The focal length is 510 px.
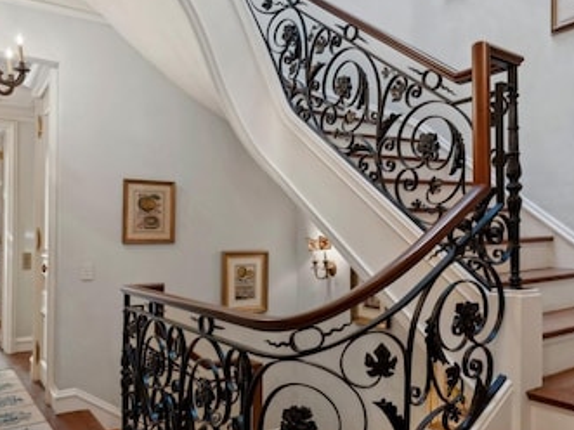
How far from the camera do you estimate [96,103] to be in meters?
4.17

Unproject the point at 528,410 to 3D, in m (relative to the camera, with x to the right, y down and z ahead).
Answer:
(0.87, 0.70, 1.71)

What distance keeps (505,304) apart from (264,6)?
8.16ft

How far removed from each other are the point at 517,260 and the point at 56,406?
3492mm

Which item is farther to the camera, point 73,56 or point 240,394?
point 73,56

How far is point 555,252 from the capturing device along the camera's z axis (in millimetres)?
2934

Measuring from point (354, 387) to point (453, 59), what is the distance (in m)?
3.02

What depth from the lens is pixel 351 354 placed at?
460 centimetres

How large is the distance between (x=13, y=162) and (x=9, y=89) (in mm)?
2670

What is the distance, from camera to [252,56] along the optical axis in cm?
334

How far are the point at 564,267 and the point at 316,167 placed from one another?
1.60m

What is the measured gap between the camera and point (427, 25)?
13.2 feet

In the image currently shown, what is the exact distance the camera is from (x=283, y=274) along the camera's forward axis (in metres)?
5.09

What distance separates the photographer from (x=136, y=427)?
9.36 feet

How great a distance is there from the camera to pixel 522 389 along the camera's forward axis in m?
1.70

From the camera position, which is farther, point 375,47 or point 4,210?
point 4,210

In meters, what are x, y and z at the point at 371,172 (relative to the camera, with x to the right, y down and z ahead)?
(0.47, -0.23, 2.71)

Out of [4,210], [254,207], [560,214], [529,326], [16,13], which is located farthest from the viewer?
[4,210]

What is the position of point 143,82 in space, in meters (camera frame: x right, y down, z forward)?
(-1.16, -1.08, 4.36)

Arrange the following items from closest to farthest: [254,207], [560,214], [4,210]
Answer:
[560,214] < [254,207] < [4,210]

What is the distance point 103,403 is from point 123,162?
6.23ft

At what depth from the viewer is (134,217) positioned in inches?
168
